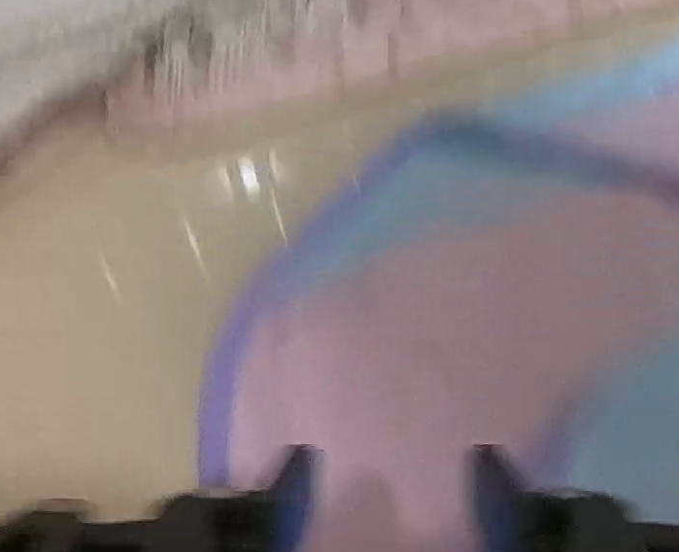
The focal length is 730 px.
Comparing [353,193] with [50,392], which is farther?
[353,193]

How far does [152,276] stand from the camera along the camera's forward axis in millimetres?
304

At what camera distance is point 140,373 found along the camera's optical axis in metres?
0.27

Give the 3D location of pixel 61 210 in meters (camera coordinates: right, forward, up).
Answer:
(-0.140, 0.346, 0.033)

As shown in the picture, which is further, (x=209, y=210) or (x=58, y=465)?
(x=209, y=210)

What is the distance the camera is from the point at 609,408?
0.742ft

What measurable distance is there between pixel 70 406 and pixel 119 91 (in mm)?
199

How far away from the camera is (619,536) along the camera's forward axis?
0.276 ft

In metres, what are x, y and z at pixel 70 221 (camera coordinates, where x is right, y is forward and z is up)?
(-0.132, 0.339, 0.027)

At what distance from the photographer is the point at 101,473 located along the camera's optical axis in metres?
0.24

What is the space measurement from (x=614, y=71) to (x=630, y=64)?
13 mm

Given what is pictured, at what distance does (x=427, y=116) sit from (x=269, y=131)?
8.0cm

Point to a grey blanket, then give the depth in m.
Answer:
(24,12), 0.345 m

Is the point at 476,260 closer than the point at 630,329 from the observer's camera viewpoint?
No

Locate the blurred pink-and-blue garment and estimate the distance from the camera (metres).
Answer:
[638, 283], 0.261 metres

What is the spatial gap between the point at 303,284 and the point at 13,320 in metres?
0.13

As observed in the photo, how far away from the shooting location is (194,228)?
321mm

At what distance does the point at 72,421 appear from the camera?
0.26m

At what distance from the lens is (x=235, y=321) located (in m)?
0.28

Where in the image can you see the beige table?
(7, 352)
